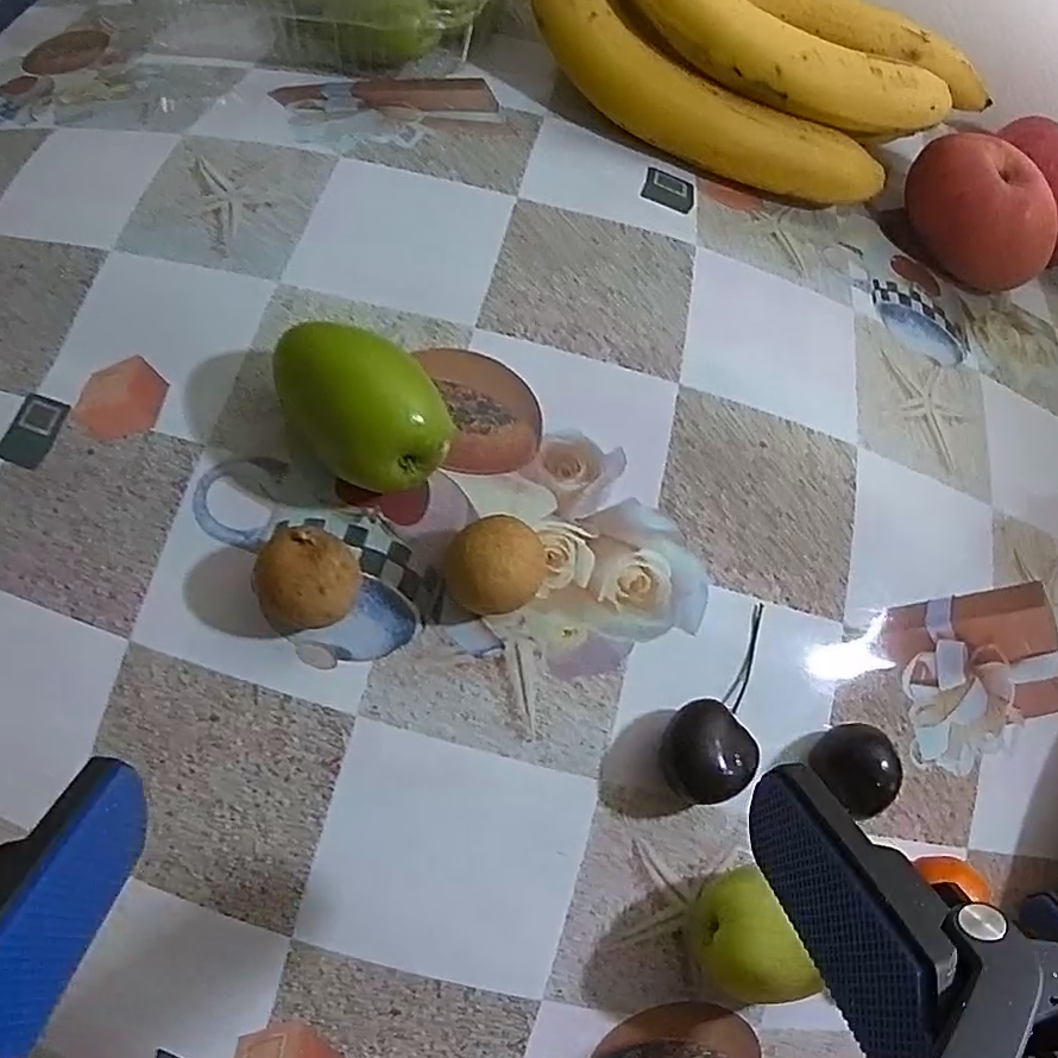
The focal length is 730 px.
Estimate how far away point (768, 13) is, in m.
0.21
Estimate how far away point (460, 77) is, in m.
0.27
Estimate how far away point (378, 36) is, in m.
0.25
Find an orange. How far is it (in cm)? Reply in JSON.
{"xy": [953, 874], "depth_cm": 15.2}
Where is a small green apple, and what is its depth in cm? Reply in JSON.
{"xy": [742, 938], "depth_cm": 14.1}
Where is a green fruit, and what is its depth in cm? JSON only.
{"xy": [359, 402], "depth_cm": 17.8}
